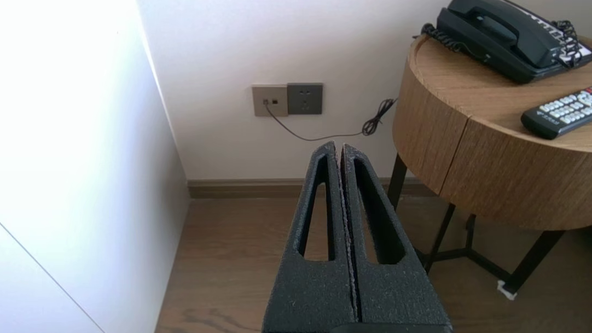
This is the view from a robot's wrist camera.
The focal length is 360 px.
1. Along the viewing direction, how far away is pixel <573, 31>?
Roughly 554 mm from the viewpoint.
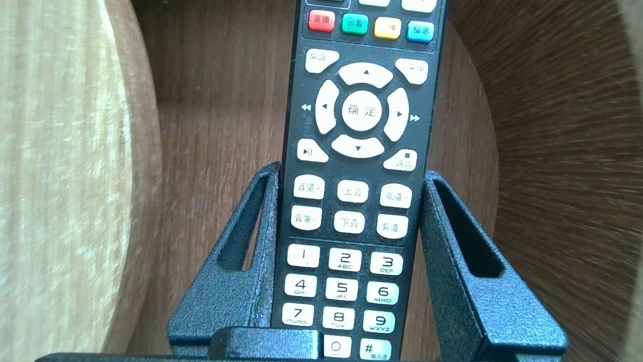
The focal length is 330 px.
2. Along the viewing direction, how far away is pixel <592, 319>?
Roughly 119 mm from the viewpoint.
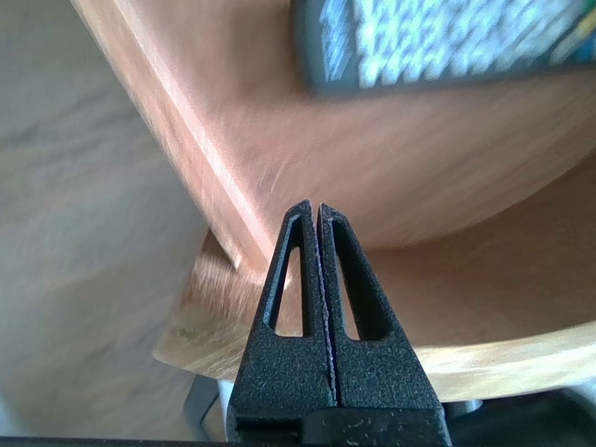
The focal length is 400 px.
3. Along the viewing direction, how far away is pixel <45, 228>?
Roughly 692 mm from the viewpoint.
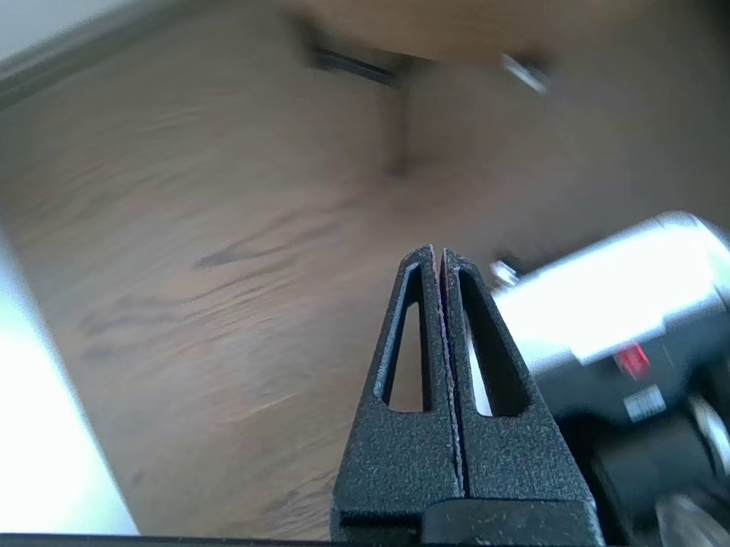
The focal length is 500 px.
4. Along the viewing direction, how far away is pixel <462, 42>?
Roughly 341 mm from the viewpoint.
